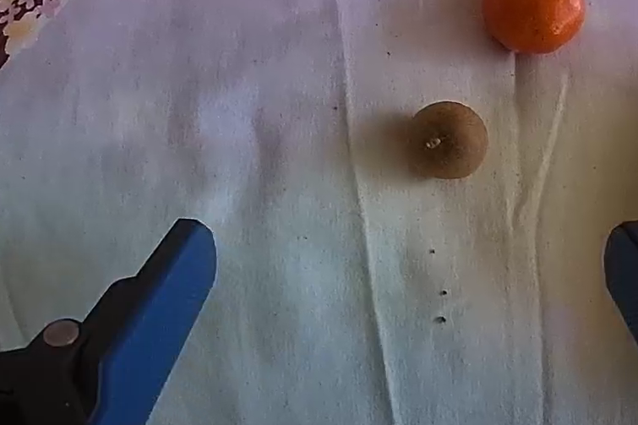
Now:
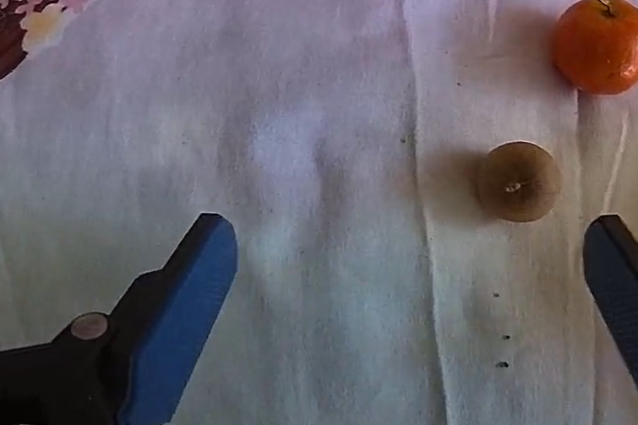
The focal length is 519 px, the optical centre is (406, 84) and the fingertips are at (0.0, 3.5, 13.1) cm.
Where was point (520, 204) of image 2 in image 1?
[445, 159]
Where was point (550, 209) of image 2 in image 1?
[479, 164]
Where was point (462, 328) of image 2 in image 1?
[398, 284]
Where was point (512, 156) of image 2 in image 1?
[433, 114]
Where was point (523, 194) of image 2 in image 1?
[445, 149]
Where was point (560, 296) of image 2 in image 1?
[500, 254]
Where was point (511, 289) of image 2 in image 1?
[447, 245]
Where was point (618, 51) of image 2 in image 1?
[540, 9]
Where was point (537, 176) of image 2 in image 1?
[457, 131]
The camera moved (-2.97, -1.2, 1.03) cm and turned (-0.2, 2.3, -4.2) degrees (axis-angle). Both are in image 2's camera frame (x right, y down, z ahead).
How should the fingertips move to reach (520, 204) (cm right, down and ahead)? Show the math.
In image 1: (445, 159)
Lens distortion: small
With the camera's turn undone = (445, 159) rotated by (0.2, -2.3, 4.2) degrees = (419, 159)
Disparity in x = 419 - 520 = -101 px
Pixels from centre = 419 - 406 = 13 px
Depth = (focal length · move right - pixels from centre · move ahead) / disparity = (519 · (-2.97) - 13 · 1.03) / (-101) = (-1541.43 - 13.39) / (-101) = -1554.82 / (-101) = 15.4 cm
Right of the camera ≈ 3.5 cm
Down from the camera ≈ 3.7 cm
Offset = (right, down, depth) - fingertips = (3.5, 3.7, 15.4) - (0.0, 3.5, 13.1) = (3.5, 0.2, 2.3) cm
Would the fingertips close on that exact spot? no
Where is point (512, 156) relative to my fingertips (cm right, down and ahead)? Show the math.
In image 1: (433, 114)
Lens distortion: small
With the camera's turn undone = (433, 114) rotated by (0.2, -2.3, 4.2) degrees = (410, 113)
Disparity in x = 410 - 512 = -102 px
Pixels from centre = 410 - 406 = 4 px
Depth = (focal length · move right - pixels from centre · move ahead) / disparity = (519 · (-2.97) - 4 · 1.03) / (-102) = (-1541.43 - 4.12) / (-102) = -1545.55 / (-102) = 15.2 cm
Right of the camera = (x - centre x) · depth / focal length = (512 - 406) · 15.2 / 519 = 3.1 cm
Down from the camera = (y - centre y) · depth / focal length = (156 - 84) · 15.2 / 519 = 2.1 cm
Offset = (right, down, depth) - fingertips = (3.1, 2.1, 15.2) - (0.0, 3.5, 13.1) = (3.1, -1.4, 2.1) cm
Would the fingertips close on that exact spot? no
